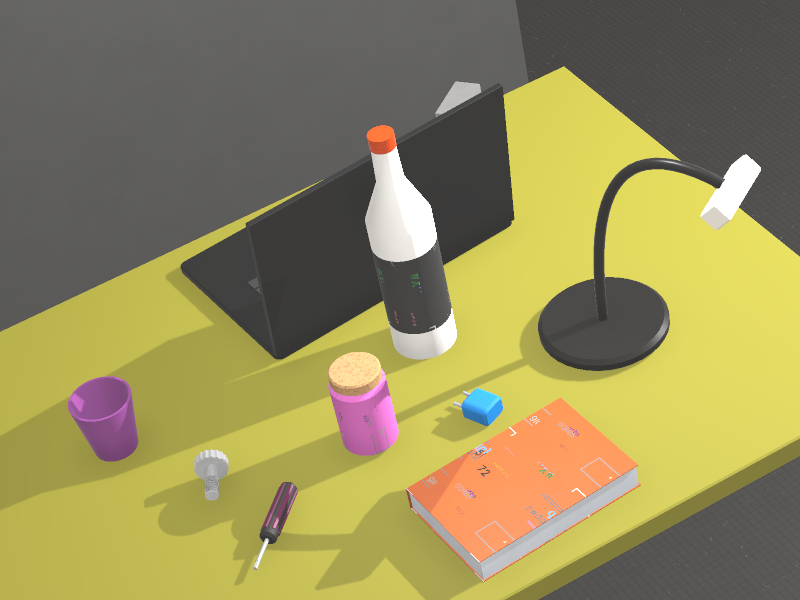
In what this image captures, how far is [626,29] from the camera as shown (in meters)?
4.512

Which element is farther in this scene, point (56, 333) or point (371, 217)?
point (56, 333)

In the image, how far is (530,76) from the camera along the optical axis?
14.572ft

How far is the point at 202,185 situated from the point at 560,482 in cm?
82.8

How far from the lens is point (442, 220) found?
2.534 m

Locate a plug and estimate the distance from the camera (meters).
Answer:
(481, 406), 2.349 meters

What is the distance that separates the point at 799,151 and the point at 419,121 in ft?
4.435

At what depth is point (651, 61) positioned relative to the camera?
14.460 feet

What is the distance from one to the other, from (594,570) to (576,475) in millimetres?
1174

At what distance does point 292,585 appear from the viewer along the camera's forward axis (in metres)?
2.229

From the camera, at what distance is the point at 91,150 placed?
2729 millimetres

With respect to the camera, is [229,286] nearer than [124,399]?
No

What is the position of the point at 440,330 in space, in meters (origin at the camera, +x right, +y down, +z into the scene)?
(0.047, 0.035, 2.444)

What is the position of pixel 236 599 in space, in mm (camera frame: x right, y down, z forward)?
(-173, 316, 2227)

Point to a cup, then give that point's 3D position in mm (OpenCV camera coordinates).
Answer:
[106,417], at (-329, 132, 2366)

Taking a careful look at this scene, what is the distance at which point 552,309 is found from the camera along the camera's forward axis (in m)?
2.462

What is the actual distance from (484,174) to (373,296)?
19.8cm

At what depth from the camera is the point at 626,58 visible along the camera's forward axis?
14.537 ft

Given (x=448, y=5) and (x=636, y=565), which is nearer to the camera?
(x=448, y=5)
